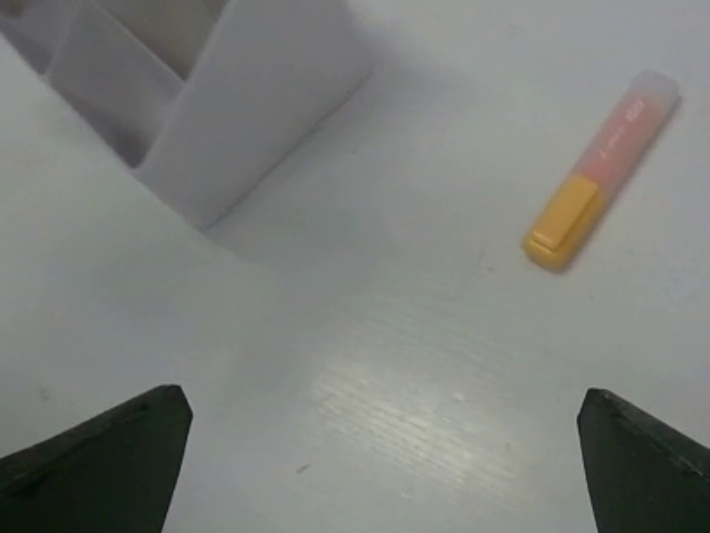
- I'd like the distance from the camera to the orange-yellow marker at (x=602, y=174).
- 33.5 centimetres
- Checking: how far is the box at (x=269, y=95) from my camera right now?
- 36.9 centimetres
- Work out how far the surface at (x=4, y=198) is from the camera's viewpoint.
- 46.6 centimetres
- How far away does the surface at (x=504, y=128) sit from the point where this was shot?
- 37.7 centimetres
